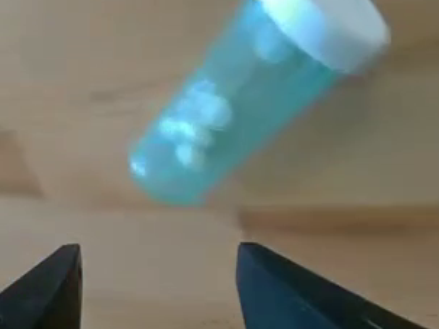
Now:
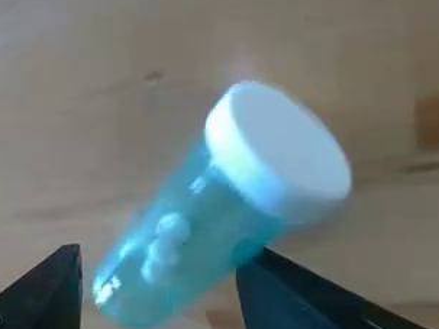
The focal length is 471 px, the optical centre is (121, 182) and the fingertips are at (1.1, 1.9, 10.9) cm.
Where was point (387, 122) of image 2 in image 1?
out of view
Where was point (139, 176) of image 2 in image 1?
[188, 52]
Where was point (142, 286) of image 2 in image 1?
[178, 167]
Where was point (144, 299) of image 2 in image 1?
[179, 178]
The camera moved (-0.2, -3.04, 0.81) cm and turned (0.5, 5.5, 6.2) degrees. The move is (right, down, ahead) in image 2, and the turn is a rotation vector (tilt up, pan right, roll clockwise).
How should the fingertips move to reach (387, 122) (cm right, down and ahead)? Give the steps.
Match in image 1: out of view, so can't triangulate
Estimated depth ≈ 8.8 cm
Right of the camera = (x - centre x) × depth / focal length = (387 - 121) × 8.8 / 471 = 5.0 cm
Down from the camera = (y - centre y) × depth / focal length = (122 - 182) × 8.8 / 471 = -1.1 cm
From the fingertips = (right, down, depth) - fingertips = (5.0, -1.1, 8.8) - (1.1, 1.9, 10.9) = (3.9, -3.0, -2.1) cm
If I closed now, would that point be between the fingertips? no
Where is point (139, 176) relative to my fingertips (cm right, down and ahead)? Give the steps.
Match in image 1: (188, 52)
Lens distortion: small
Without the rotation = (188, 52) rotated by (-0.5, -5.5, -6.2) degrees = (128, 53)
Parallax in y = 53 - 176 = -123 px
Pixels from centre = 53 - 182 = -129 px
Depth = (focal length × move down - pixels from centre × move ahead) / parallax = (471 × (-3.04) - (-129) × 0.81) / (-123) = (-1431.84 - (-104.49)) / (-123) = -1327.35 / (-123) = 10.8 cm
Right of the camera = (x - centre x) × depth / focal length = (139 - 121) × 10.8 / 471 = 0.4 cm
Down from the camera = (y - centre y) × depth / focal length = (176 - 182) × 10.8 / 471 = -0.1 cm
From the fingertips = (right, down, depth) - fingertips = (0.4, -0.1, 10.8) - (1.1, 1.9, 10.9) = (-0.7, -2.0, -0.1) cm
If I closed now, would that point be between the fingertips? no
